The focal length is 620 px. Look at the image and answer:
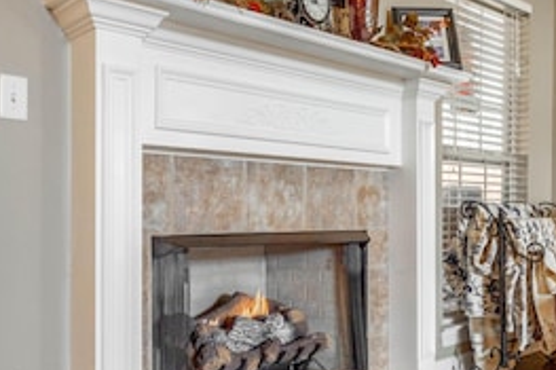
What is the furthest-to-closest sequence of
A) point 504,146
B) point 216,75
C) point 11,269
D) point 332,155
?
point 504,146
point 332,155
point 216,75
point 11,269

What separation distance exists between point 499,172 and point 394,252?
54.1 inches

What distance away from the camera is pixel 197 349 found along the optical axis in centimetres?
221

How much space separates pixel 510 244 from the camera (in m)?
3.03

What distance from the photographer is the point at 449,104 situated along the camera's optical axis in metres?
3.40

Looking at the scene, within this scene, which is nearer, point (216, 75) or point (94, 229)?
point (94, 229)

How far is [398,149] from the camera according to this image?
9.06 feet

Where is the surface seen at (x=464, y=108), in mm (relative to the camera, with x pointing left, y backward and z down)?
(-1030, -3501, -417)

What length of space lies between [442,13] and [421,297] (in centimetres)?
135

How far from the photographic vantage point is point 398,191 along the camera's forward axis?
2797 millimetres

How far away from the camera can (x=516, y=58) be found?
392cm

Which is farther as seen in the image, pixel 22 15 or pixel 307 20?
pixel 307 20

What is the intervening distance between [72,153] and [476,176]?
8.21 feet

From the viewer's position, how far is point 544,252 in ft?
9.90

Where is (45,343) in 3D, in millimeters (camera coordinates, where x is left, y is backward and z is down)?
(669, -1763, 457)

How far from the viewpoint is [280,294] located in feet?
8.63

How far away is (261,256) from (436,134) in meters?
1.13

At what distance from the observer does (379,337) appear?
2.75 meters

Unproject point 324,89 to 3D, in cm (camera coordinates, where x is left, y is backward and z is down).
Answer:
(-18, -243, -36)

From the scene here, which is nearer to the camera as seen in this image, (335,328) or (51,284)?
(51,284)

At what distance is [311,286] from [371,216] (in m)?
0.41

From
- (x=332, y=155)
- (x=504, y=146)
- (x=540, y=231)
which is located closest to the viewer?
(x=332, y=155)

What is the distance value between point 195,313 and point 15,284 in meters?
0.81
